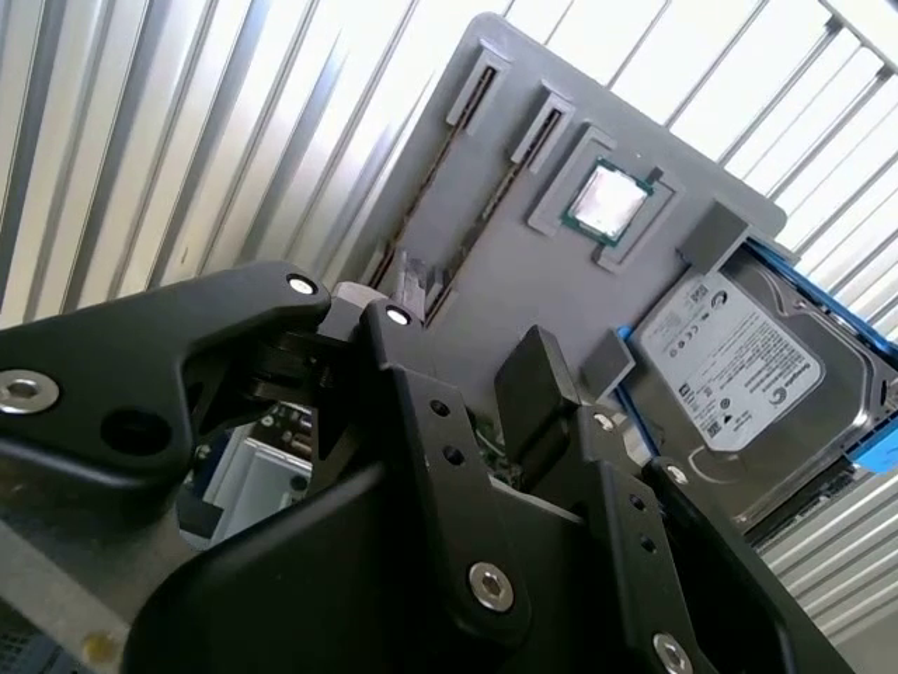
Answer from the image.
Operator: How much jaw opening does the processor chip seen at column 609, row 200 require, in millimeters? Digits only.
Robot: 32
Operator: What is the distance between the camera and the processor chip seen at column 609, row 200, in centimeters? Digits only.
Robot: 29.0
